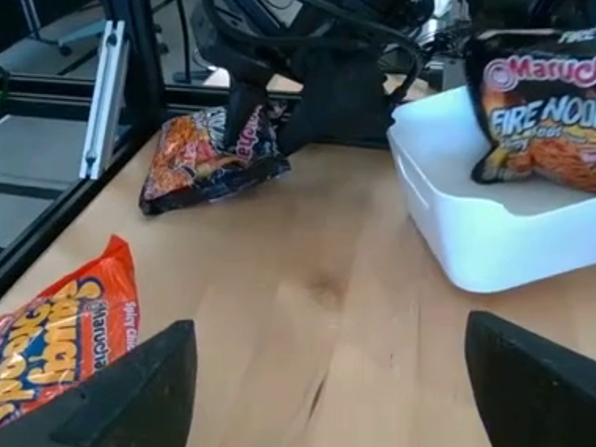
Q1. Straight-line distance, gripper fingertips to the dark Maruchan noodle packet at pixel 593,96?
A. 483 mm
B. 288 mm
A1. B

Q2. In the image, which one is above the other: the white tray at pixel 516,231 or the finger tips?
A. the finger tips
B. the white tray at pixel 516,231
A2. B

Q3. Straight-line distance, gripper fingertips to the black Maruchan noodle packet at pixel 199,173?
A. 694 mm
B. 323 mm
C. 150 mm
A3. B

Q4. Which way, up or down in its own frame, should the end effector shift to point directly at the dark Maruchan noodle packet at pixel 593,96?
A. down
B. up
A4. B

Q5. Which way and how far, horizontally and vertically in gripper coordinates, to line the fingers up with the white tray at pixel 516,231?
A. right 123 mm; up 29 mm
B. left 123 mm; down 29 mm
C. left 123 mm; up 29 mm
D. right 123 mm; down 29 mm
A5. D

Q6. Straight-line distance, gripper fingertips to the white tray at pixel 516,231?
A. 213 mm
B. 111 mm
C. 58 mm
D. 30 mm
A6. A

